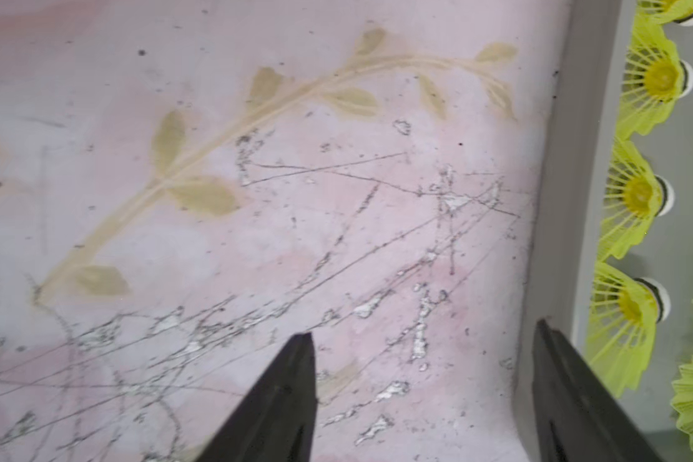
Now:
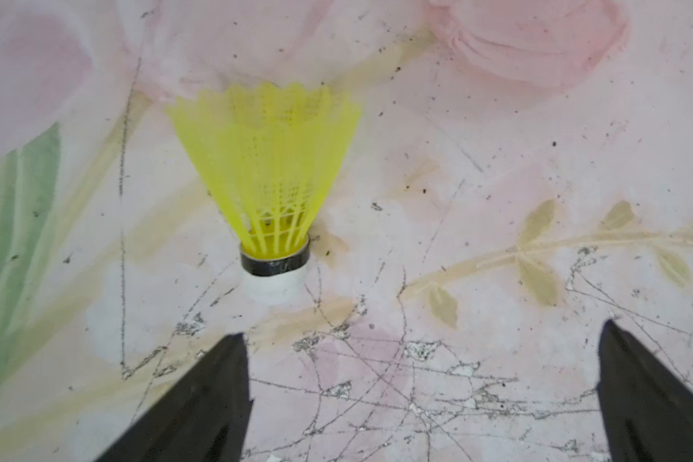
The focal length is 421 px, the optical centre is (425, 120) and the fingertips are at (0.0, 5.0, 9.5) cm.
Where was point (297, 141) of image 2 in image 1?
out of view
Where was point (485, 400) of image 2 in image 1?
[209, 334]
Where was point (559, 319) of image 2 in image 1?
[251, 217]
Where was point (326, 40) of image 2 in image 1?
out of view
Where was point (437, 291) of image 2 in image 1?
[85, 271]
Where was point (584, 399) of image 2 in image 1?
[320, 271]
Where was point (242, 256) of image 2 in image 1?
out of view
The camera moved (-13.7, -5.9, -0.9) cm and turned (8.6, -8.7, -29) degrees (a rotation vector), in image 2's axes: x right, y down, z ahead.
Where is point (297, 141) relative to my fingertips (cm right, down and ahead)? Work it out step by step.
In image 1: out of view, so can't triangulate
Depth ≈ 18.0 cm
Right of the camera = (x - centre x) · depth / focal length = (297 - 425) · 18.0 / 421 = -5.5 cm
Down from the camera = (y - centre y) · depth / focal length = (141 - 120) · 18.0 / 421 = 0.9 cm
From the fingertips = (right, down, depth) - fingertips = (-5.5, 0.9, 18.0) - (0.0, 5.0, 9.5) = (-5.5, -4.1, 8.5) cm
Would the fingertips close on that exact spot? no
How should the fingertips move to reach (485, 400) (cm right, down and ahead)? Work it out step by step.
In image 1: (209, 334)
Lens distortion: small
Corrected for the turn = (209, 334) rotated by (-8.6, 8.7, 29) degrees = (182, 277)
Shift in x = 182 - 485 = -303 px
Pixels from centre = 182 - 425 = -243 px
Depth = (focal length · move right - pixels from centre · move ahead) / shift = (421 · (-13.7) - (-243) · (-0.9)) / (-303) = (-5767.7 - 218.7) / (-303) = -5986.4 / (-303) = 19.8 cm
Right of the camera ≈ 2.9 cm
Down from the camera ≈ 12.4 cm
From the fingertips = (right, down, depth) - fingertips = (2.9, 12.4, 19.8) - (0.0, 5.0, 9.5) = (2.9, 7.4, 10.3) cm
Would the fingertips close on that exact spot? no
